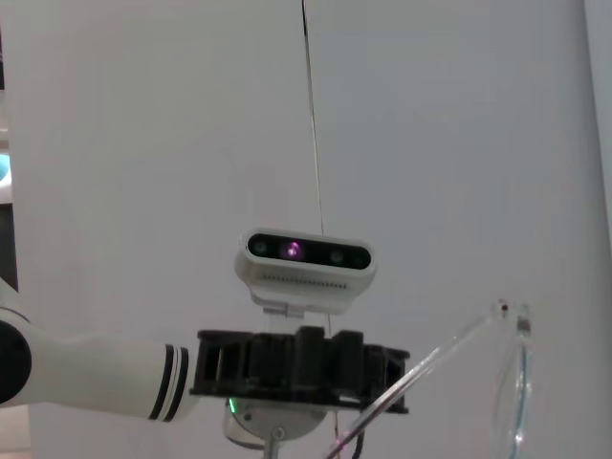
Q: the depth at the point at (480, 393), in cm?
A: Approximately 74.9 cm.
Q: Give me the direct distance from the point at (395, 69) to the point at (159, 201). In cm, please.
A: Approximately 34.3 cm.
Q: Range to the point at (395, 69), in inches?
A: Approximately 29.3 in.
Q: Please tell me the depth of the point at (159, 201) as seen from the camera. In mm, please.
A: Approximately 726 mm.
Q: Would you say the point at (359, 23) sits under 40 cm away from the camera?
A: No.
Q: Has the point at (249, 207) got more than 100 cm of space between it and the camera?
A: No.
